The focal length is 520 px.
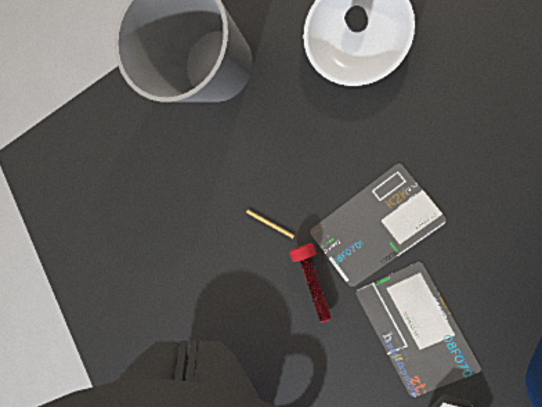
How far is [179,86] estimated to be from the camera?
0.406m

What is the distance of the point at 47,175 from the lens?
1.573 feet

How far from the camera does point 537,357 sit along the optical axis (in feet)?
1.162

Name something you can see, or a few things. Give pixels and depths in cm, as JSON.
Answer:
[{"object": "cup", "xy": [181, 43], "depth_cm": 41.4}, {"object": "bowl", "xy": [365, 46], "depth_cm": 38.6}, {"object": "bolt", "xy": [311, 278], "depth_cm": 39.5}, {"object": "cap", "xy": [356, 18], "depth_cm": 37.4}, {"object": "card", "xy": [378, 224], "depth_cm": 39.1}]

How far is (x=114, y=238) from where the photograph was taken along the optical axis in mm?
460

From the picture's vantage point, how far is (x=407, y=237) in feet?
1.264

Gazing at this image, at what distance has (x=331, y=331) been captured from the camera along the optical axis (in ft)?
1.329

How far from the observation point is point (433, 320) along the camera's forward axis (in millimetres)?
382

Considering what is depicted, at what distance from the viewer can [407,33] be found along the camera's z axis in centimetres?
36.7

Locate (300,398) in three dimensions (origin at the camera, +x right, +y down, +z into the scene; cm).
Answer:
(2.3, 15.4, 41.4)

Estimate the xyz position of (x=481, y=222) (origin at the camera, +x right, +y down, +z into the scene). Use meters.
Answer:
(0.147, 0.013, 0.371)

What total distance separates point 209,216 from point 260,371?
0.436ft
